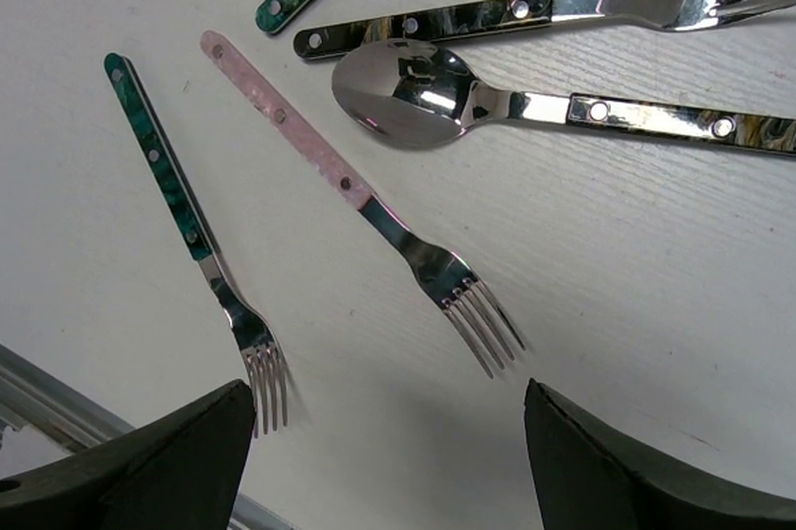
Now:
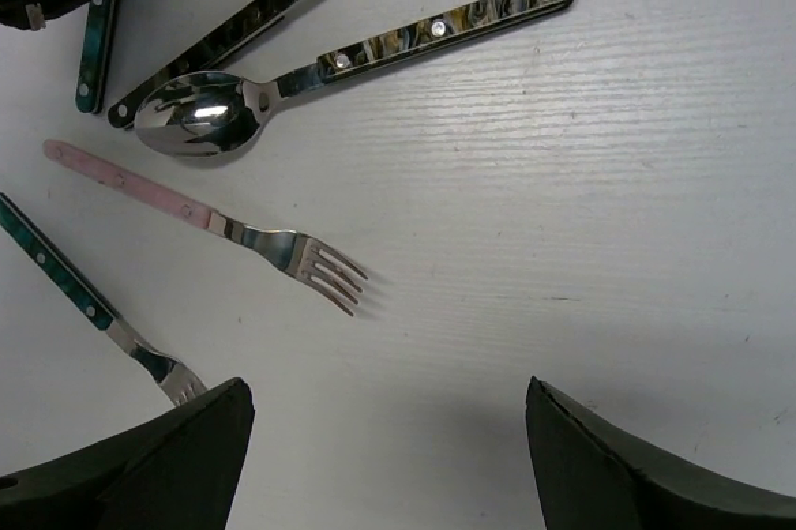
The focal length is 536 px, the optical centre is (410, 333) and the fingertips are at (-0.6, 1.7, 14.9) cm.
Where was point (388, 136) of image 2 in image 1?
[602, 204]
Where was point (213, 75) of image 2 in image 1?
[454, 60]
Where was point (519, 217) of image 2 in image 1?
[699, 347]
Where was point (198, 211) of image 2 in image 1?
[359, 189]
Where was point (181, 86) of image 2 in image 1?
[422, 59]
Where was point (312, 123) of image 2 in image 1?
[524, 152]
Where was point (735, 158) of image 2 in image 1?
out of view
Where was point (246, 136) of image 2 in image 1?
[448, 134]
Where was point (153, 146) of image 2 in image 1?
[339, 98]
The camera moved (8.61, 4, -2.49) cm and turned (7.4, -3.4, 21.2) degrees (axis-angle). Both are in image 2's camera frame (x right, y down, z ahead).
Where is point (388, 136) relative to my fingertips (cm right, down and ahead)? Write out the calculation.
Same point in image 1: (602, 204)
Lens distortion: small
With the camera's turn undone = (602, 204) rotated by (-7.4, 3.4, -21.2) degrees = (584, 207)
Parallax in x = 584 - 388 = 196 px
Pixels from centre = 584 - 410 = 174 px
Depth = (focal length * move right - pixels from centre * move ahead) / parallax = (536 * 8.61 - 174 * (-2.49)) / 196 = (4614.96 - (-433.26)) / 196 = 5048.22 / 196 = 25.8 cm
Right of the camera: about -1.1 cm
Down from the camera: about -9.6 cm
From the fingertips = (right, down, depth) - fingertips = (-1.1, -9.6, 25.8) - (-0.6, 1.7, 14.9) = (-0.5, -11.3, 10.9) cm
Between the fingers? no
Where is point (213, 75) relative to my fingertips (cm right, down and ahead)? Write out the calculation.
Same point in image 1: (454, 60)
Lens distortion: small
With the camera's turn undone = (454, 60) rotated by (-7.4, 3.4, -21.2) degrees = (398, 137)
Parallax in x = 398 - 213 = 185 px
Pixels from centre = 398 - 410 = -12 px
Depth = (focal length * move right - pixels from centre * move ahead) / parallax = (536 * 8.61 - (-12) * (-2.49)) / 185 = (4614.96 - 29.88) / 185 = 4585.08 / 185 = 24.8 cm
Right of the camera: about -9.3 cm
Down from the camera: about -12.1 cm
From the fingertips = (right, down, depth) - fingertips = (-9.3, -12.1, 24.8) - (-0.6, 1.7, 14.9) = (-8.7, -13.8, 9.9) cm
Between the fingers? no
